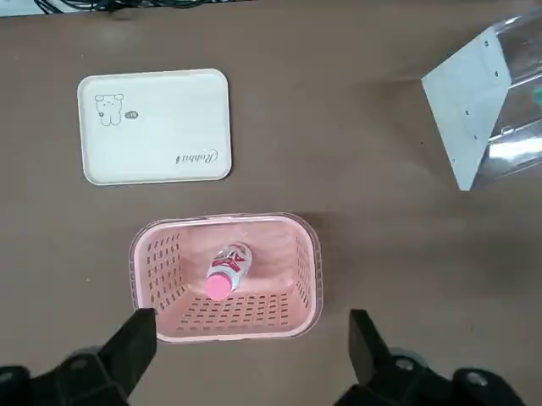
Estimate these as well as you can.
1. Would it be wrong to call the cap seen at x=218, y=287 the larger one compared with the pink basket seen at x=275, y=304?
yes
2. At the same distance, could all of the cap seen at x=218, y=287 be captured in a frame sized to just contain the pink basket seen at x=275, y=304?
yes
